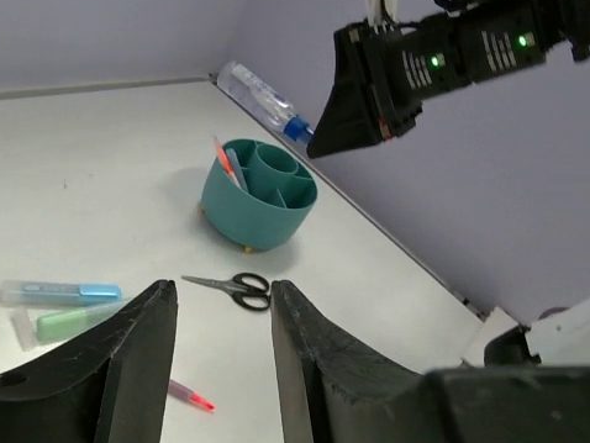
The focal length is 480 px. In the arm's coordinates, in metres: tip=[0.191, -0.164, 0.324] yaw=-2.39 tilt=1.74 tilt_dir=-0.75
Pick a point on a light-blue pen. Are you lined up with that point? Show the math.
Light-blue pen: at (16, 293)
Going straight down, the gripper lands: below the picture
Gap right in the picture ≈ -0.109 m
Gap up in the picture ≈ 0.220 m
Picture right, in the arm's axes = (cos(yaw), sin(yaw)) = (cos(-2.39), sin(-2.39)) = (-0.731, -0.683)
Picture up, in the arm's axes = (-sin(yaw), cos(yaw)) = (0.683, -0.731)
Move = gap right × picture right + gap up × picture up = -0.109 × (-0.731, -0.683) + 0.220 × (0.683, -0.731) = (0.230, -0.086) m
Goal = tip + move = (0.191, -0.164) + (0.230, -0.086) = (0.421, -0.250) m
Length of the move = √(0.230² + (-0.086)²) = 0.246 m
Lined up (within 0.02 m)? 0.246 ≥ 0.02, so no
